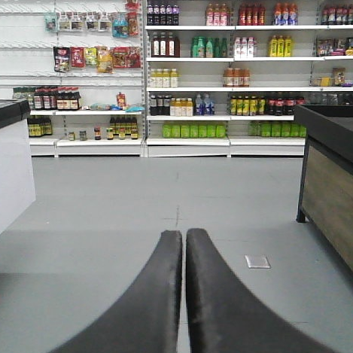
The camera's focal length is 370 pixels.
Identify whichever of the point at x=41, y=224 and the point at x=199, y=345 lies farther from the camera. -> The point at x=41, y=224.
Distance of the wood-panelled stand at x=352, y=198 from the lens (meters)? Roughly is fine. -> 1.6 meters.
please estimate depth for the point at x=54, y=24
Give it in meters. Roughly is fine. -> 3.9 meters.
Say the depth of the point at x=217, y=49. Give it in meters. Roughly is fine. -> 3.8 meters.
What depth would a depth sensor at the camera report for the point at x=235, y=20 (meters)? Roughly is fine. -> 3.8 meters.
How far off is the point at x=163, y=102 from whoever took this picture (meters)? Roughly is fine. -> 3.9 meters.
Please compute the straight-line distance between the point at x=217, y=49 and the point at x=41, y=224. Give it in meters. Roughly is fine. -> 2.5 meters.
